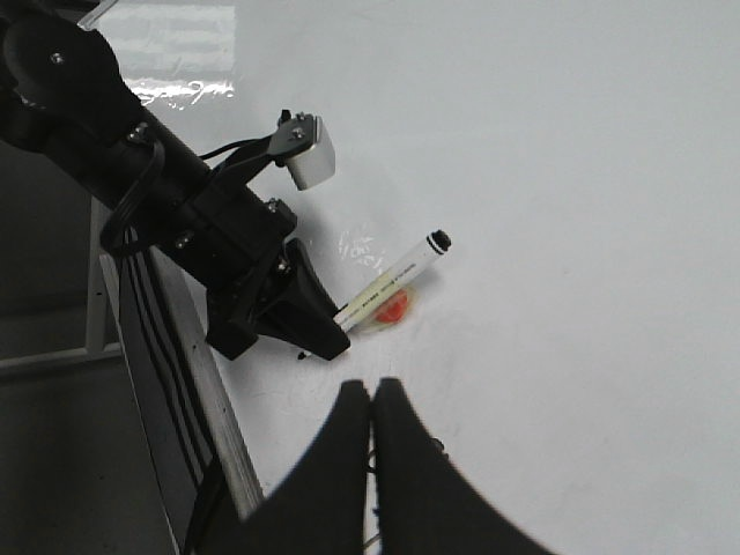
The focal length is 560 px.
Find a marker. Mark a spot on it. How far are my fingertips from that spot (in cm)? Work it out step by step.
Where the fingertips would meet: at (377, 419), depth: about 11.7 cm
Marker: at (387, 290), depth: about 37.9 cm
Ahead = object depth - fingertip depth = 37.9 - 11.7 = 26.2 cm
Right of the fingertips: about 0.8 cm
Down from the fingertips: about -1.5 cm
Distance = sqrt(ahead^2 + right^2 + down^2) = sqrt(26.2^2 + 0.8^2 + (-1.5)^2) = 26.3 cm
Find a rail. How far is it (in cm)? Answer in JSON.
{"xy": [221, 439], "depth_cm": 39.3}
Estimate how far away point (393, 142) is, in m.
0.45
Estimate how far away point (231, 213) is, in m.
0.33
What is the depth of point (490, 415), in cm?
33.5
